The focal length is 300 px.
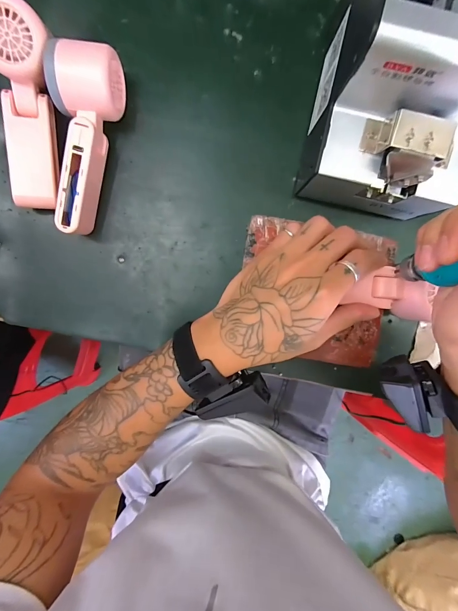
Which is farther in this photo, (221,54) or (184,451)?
(184,451)

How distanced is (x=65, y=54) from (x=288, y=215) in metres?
0.243

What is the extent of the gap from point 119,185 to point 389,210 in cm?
27.9

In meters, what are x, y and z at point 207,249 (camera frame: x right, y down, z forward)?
(-0.024, -0.061, 0.329)

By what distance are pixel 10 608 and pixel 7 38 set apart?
0.430 m

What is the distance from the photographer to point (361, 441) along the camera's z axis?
1.140 metres

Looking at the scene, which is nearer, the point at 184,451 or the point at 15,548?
the point at 15,548

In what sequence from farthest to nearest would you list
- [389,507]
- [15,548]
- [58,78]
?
[389,507] > [58,78] > [15,548]

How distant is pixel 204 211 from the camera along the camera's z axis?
0.324 m

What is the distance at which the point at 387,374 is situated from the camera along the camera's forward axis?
0.821ft

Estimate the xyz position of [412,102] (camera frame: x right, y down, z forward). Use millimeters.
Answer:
(140, -156, 231)

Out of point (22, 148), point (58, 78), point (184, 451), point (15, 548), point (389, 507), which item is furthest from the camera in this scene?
point (389, 507)

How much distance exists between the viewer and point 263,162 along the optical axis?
326 mm

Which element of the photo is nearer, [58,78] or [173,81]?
[58,78]

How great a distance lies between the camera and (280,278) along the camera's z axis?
24.0 centimetres

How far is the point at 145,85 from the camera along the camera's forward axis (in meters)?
0.306

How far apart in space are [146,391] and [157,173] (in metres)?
0.222

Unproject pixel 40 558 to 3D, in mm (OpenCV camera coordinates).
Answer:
(-146, 196, 234)

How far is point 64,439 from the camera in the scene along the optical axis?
285 millimetres

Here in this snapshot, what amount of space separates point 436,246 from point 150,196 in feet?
0.873

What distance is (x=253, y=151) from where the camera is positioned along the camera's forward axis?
0.324 m

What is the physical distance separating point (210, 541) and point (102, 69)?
0.419 m

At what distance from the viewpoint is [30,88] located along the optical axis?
0.272 meters
